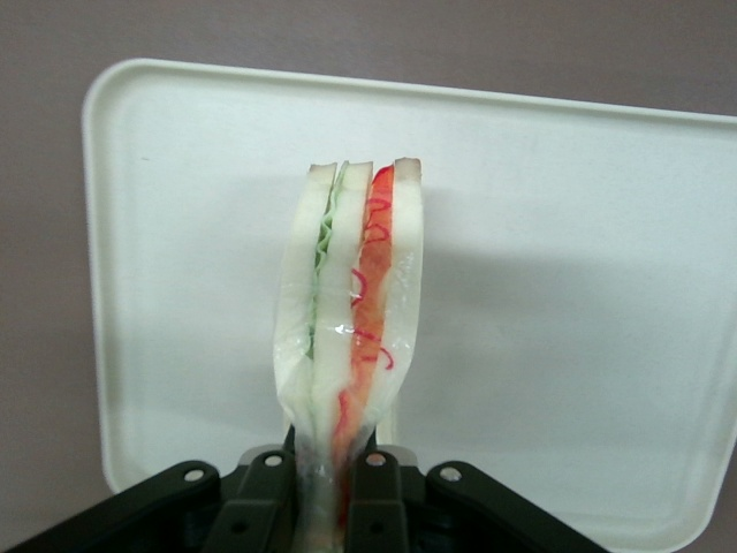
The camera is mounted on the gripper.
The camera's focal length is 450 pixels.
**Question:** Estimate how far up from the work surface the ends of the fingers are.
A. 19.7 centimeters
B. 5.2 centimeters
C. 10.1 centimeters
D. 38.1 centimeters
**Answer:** C. 10.1 centimeters

